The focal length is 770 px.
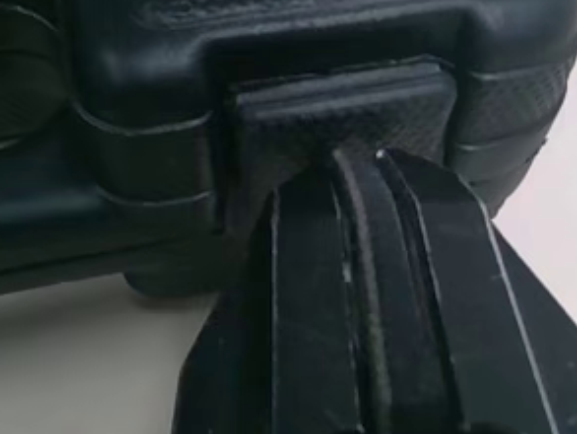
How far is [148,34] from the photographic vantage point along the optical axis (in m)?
0.08

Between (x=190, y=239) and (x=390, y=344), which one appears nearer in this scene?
(x=390, y=344)

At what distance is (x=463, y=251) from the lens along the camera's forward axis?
0.07m

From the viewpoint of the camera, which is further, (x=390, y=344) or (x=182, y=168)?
(x=182, y=168)

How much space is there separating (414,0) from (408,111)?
0.01m

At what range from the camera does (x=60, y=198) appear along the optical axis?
0.290 feet

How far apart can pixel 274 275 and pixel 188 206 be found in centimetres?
2.7

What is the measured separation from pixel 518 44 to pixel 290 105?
0.03 m

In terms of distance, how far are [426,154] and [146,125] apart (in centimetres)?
3.4

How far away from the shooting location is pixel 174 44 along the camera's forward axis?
7.8 centimetres

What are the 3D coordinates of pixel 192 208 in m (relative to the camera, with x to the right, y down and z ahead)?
(-0.011, -0.001, 0.091)

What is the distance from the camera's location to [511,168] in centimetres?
10.4

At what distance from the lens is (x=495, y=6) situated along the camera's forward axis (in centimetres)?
8.4

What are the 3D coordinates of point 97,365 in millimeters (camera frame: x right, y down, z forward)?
(-27, 21, 114)

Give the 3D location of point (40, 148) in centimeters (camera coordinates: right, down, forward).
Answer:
(-2.9, -0.8, 9.0)

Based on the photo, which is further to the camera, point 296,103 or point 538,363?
point 296,103

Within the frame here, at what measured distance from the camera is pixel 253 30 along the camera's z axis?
8.0 cm

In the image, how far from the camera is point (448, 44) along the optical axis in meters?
0.09

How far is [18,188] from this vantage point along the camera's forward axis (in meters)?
0.09

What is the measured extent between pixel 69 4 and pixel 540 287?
0.06 m
